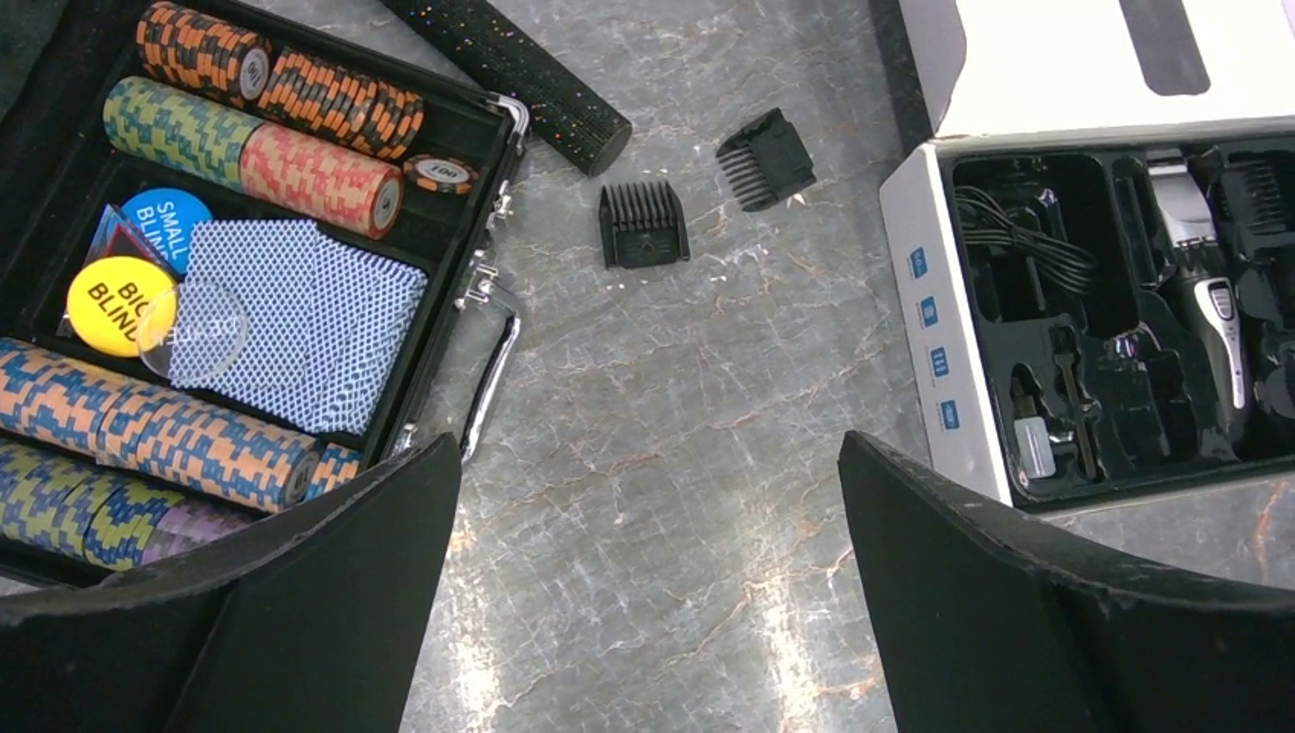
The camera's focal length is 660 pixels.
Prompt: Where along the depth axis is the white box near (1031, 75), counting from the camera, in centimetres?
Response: 37 centimetres.

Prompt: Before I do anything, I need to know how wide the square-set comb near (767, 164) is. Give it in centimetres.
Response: 5 centimetres.

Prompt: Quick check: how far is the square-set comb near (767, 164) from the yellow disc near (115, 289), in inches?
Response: 14 inches.

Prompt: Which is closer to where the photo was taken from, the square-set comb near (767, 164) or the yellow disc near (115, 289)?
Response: The yellow disc.

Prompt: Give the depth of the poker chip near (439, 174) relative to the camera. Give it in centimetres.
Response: 35 centimetres.

